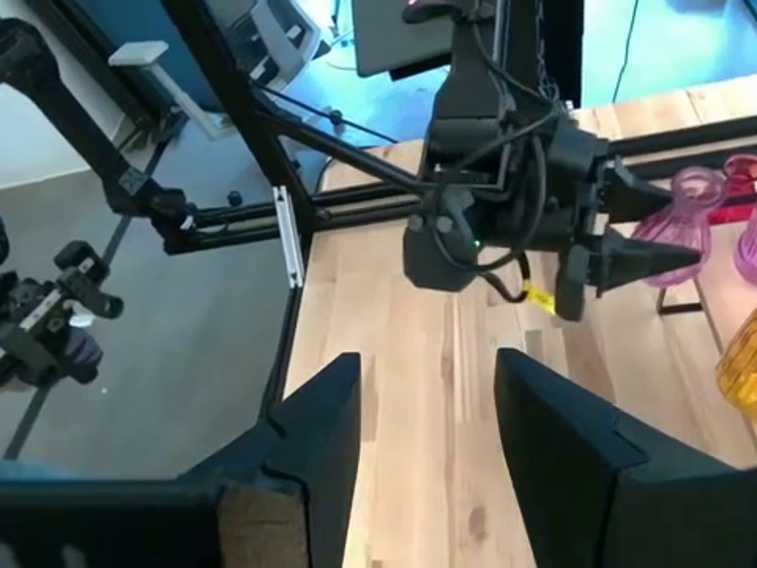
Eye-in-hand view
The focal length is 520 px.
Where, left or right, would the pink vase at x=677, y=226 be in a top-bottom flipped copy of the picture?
Right
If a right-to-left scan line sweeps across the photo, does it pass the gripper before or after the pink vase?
After
